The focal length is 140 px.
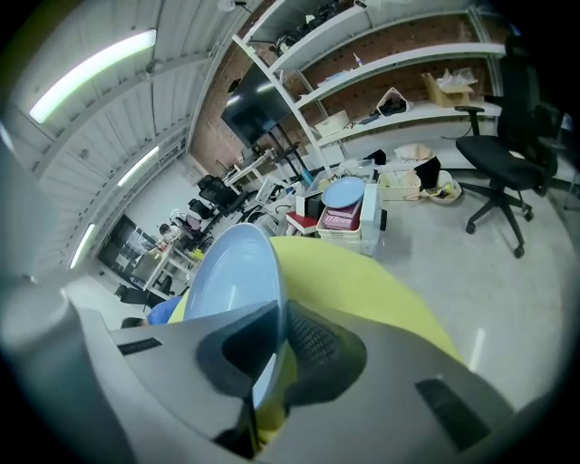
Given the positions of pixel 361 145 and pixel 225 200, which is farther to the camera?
pixel 225 200

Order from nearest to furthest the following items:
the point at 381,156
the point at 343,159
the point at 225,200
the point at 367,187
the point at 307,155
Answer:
the point at 367,187 → the point at 381,156 → the point at 343,159 → the point at 307,155 → the point at 225,200

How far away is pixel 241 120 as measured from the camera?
61.09 inches

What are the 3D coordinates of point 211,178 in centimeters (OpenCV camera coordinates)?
(-138.6, -103.3, 224.3)

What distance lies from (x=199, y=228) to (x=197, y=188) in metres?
2.26

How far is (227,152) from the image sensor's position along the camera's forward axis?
9.832 feet

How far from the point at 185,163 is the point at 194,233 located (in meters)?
3.09

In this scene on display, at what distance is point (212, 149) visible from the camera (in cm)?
312.9

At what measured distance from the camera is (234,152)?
2.85 m

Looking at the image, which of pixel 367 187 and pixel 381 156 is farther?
pixel 381 156

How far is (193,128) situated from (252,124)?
2.59 metres

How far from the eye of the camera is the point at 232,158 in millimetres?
3071

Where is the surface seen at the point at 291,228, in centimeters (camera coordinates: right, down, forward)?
(3.6, -4.5, 104.0)

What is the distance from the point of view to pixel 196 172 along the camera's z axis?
4181 mm

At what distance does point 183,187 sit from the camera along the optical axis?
399.3cm

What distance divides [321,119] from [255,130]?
91.3cm

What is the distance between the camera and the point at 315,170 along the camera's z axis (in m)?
2.15

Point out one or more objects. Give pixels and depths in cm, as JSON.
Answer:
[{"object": "blue plate", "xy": [230, 267], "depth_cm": 18.7}, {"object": "table", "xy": [362, 281], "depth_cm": 12.3}]
